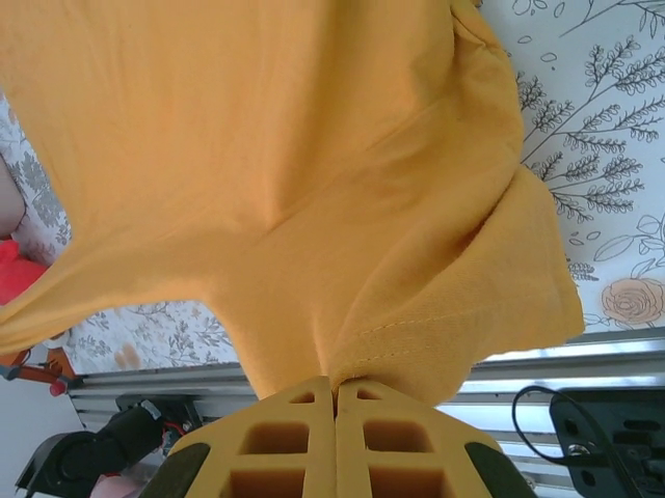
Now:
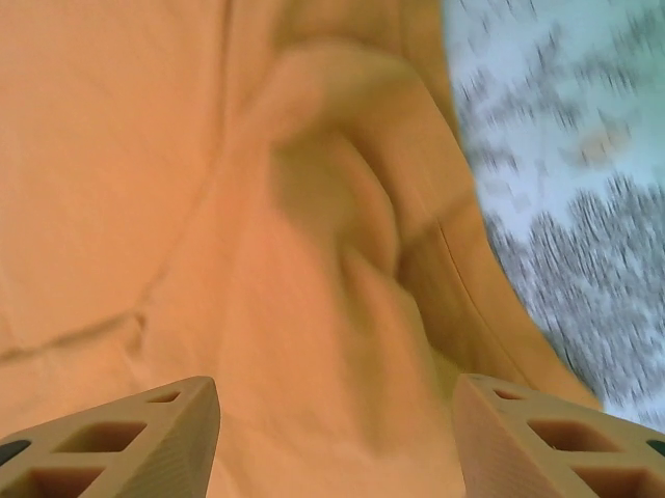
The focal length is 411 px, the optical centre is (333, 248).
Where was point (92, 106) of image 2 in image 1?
out of view
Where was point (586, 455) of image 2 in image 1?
on the gripper
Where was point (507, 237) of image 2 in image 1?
out of view
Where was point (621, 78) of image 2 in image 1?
out of view
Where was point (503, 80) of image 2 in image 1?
out of view
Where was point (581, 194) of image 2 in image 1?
out of view
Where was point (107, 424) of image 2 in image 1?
on the gripper
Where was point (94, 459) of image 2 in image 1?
on the gripper
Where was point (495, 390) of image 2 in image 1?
on the gripper
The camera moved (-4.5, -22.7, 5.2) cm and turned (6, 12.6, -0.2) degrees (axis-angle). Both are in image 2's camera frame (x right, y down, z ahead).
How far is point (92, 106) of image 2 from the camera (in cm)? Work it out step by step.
In image 1: out of view, so can't triangulate
Estimated depth ≈ 22.0 cm
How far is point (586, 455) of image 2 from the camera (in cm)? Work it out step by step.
In image 1: it moves with the camera, so can't triangulate
Estimated depth ≈ 6.0 cm
